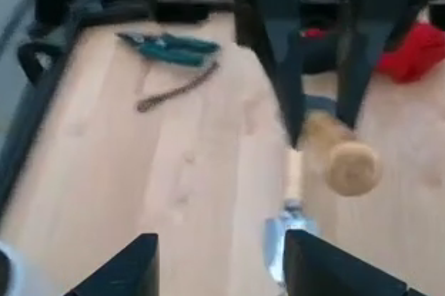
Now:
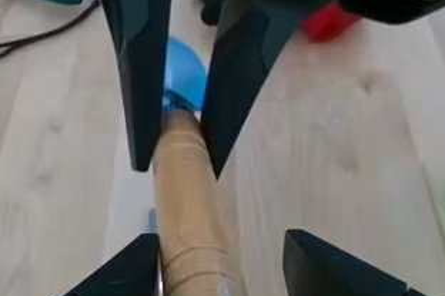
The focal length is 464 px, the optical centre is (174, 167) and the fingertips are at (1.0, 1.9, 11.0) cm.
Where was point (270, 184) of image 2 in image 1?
[365, 201]
